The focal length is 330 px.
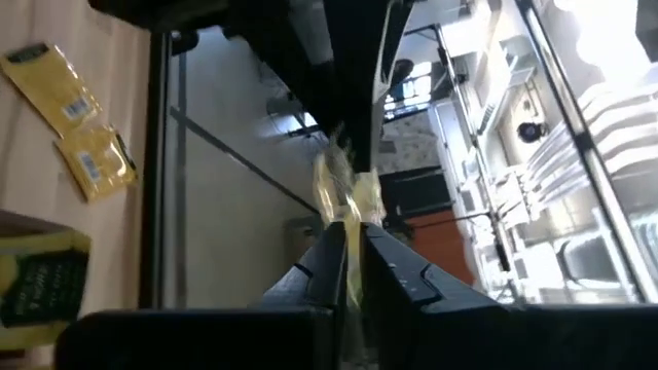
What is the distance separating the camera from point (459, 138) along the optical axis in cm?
429.9

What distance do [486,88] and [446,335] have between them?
477.4 cm

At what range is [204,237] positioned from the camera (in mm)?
1936

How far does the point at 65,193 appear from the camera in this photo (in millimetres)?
297

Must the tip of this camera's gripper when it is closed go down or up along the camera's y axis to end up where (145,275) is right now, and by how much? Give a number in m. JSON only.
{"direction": "down", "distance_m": 0.082}

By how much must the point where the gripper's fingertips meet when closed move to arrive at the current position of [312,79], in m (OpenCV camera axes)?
(-0.016, -0.055, 0.009)

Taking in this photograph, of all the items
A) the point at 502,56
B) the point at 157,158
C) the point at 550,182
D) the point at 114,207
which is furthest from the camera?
the point at 502,56

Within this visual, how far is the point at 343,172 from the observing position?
12.2 centimetres

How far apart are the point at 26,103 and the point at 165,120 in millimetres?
157

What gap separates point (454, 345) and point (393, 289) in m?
0.025

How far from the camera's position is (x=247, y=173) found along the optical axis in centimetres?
268.1

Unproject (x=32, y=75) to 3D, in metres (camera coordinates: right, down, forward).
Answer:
(-0.256, -0.093, 0.288)

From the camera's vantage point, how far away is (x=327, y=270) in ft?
0.234

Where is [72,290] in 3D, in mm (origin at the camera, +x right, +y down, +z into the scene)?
(-158, 67, 206)

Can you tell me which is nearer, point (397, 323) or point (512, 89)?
point (397, 323)

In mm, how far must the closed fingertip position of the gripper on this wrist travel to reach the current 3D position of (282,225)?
3093

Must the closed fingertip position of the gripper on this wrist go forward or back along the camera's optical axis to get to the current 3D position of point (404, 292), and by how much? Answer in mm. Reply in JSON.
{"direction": "back", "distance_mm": 43}

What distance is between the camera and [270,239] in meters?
2.853

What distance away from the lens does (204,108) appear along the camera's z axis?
2227mm

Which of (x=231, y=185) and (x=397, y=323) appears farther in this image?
(x=231, y=185)

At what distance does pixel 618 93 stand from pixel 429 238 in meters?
1.802

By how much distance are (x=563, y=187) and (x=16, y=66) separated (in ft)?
13.017

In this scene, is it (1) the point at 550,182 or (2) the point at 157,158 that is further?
(1) the point at 550,182

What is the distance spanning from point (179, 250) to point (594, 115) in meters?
3.238

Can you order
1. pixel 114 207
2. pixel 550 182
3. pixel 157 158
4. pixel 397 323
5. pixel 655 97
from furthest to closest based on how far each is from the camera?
pixel 550 182 > pixel 655 97 > pixel 157 158 > pixel 114 207 > pixel 397 323

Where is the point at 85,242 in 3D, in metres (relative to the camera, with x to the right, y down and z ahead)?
(-0.159, 0.039, 0.219)

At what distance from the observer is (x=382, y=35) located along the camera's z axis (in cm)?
9.9
